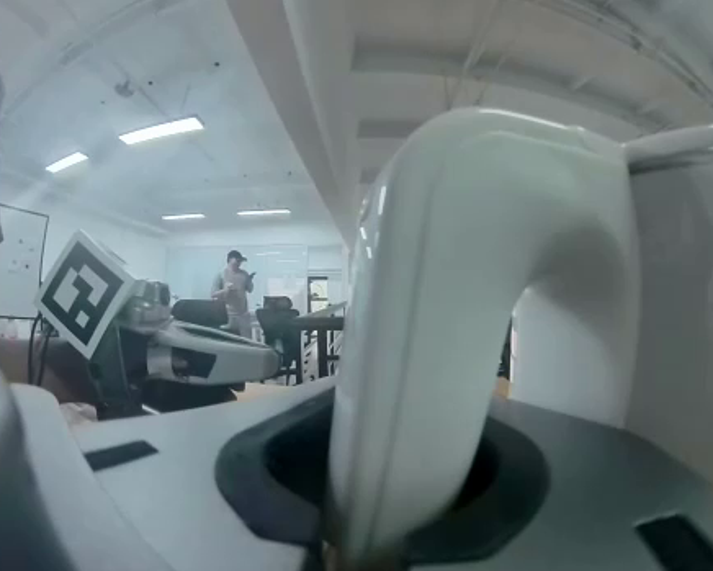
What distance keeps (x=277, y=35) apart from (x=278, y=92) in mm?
364

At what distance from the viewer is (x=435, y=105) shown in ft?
8.866

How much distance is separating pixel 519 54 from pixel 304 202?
4361mm

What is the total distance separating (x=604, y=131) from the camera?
90.95 inches

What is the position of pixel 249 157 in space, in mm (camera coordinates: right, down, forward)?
(-2047, -2290, 4110)

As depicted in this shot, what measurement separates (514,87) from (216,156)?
485.4cm

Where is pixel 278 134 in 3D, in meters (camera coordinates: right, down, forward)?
(-1.308, -2.351, 3.491)

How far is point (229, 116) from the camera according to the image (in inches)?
116.27

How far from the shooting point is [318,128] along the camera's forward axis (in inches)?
54.91

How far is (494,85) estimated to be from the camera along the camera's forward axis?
214.3cm

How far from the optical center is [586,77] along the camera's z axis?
1508mm

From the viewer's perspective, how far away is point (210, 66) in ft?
6.614

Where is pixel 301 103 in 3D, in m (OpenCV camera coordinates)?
(-0.336, -0.993, 1.163)

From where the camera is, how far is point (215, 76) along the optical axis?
7.145 ft

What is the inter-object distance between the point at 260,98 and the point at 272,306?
265.9cm

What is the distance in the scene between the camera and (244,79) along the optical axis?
2.291m
